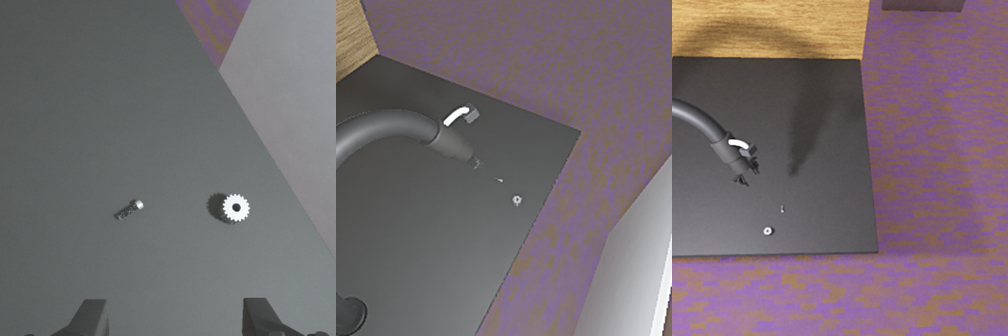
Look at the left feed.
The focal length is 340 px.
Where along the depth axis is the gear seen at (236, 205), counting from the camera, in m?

0.353

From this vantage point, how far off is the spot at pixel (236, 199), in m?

0.347

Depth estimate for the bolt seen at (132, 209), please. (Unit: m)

0.342

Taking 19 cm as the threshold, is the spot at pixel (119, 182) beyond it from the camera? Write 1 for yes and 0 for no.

1

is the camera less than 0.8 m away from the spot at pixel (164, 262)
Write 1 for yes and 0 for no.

1

